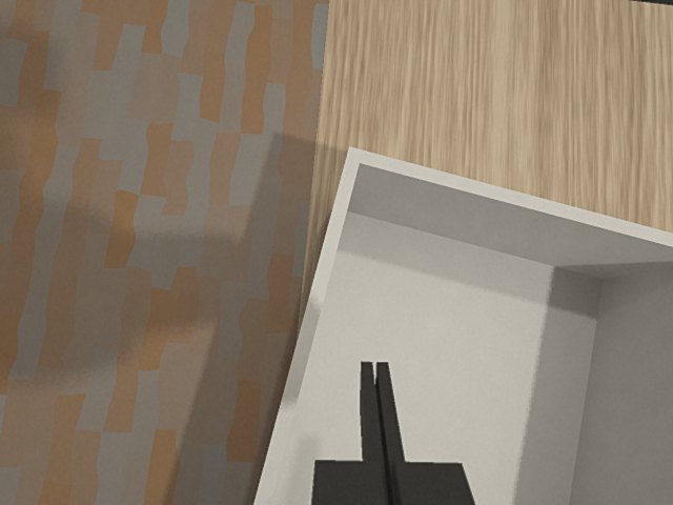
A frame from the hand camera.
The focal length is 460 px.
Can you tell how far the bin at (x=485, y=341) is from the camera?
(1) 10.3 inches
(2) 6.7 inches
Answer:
1
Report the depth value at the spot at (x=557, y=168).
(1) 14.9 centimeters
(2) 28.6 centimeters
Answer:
2
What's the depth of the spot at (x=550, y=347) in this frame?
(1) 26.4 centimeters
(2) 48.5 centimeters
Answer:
1
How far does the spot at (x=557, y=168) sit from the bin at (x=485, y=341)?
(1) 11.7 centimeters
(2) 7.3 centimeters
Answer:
1
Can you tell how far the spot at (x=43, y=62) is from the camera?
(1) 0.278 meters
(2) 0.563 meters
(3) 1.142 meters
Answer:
1
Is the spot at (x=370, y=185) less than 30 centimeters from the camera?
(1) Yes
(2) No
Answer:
1
